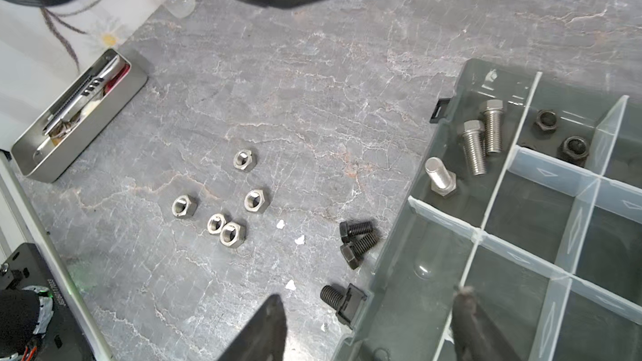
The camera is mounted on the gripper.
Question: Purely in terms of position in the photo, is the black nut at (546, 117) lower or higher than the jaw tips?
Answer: higher

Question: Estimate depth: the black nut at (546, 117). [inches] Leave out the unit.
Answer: 11.8

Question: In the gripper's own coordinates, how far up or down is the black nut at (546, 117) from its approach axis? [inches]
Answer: down by 1.1

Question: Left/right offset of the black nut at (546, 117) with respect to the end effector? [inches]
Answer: right by 7.1

